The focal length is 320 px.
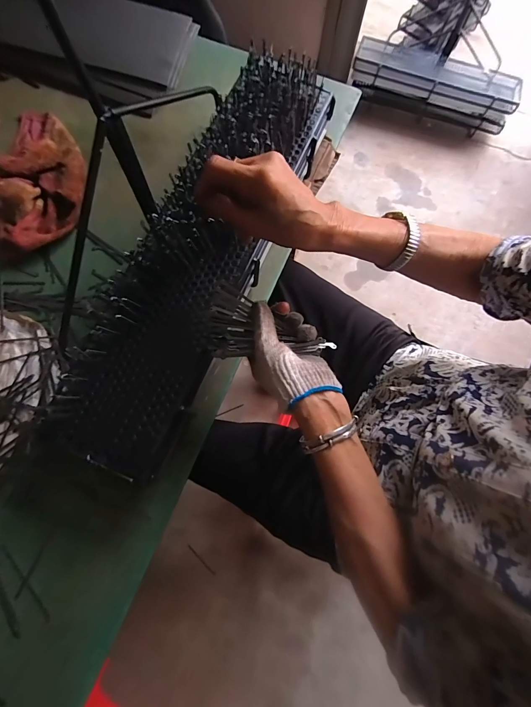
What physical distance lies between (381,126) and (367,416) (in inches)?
56.03

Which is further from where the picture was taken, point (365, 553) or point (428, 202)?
point (428, 202)

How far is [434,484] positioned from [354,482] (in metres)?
0.068

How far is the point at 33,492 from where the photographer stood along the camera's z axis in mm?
424

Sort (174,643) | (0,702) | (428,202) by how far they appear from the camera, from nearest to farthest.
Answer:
1. (0,702)
2. (174,643)
3. (428,202)

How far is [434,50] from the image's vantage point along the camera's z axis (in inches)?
51.09

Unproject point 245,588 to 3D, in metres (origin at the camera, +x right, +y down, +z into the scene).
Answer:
(-0.058, 0.671, 0.919)

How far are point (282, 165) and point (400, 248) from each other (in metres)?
0.152

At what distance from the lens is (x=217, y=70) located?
2.053 ft

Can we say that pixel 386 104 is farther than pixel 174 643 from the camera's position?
Yes

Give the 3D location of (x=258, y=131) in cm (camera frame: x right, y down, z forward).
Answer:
(-0.8, -28.6, 41.5)

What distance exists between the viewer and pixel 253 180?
10.86 inches

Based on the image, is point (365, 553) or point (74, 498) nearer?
point (365, 553)

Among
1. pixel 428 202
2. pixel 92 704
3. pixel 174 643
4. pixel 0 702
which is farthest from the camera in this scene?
pixel 428 202

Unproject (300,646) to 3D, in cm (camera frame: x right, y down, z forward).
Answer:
(9.6, 81.2, 89.2)

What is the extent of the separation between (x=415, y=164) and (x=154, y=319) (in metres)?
1.360

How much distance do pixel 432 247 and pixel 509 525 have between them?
26.8 cm

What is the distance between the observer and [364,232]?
32.6cm

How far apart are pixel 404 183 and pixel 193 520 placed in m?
1.431

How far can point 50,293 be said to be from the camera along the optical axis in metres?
0.496

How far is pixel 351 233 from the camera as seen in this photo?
1.055ft

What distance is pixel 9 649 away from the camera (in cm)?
38.4

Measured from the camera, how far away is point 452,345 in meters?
1.146
